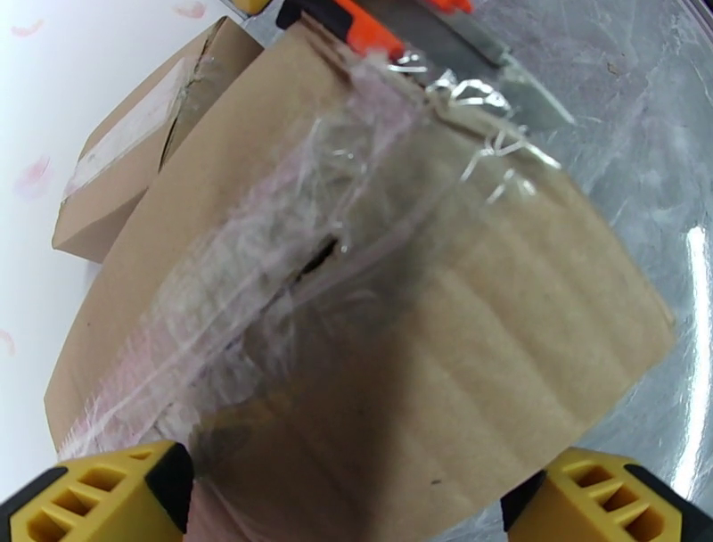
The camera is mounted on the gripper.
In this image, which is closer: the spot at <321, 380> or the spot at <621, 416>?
The spot at <321, 380>
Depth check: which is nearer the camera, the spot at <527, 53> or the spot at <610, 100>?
The spot at <610, 100>
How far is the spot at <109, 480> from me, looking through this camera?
Around 0.067 metres
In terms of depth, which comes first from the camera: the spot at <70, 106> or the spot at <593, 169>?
The spot at <593, 169>
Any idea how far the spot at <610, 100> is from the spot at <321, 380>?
Around 0.284 metres
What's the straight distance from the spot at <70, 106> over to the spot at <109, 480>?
Around 0.495 metres
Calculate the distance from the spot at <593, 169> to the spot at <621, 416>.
Around 0.159 metres
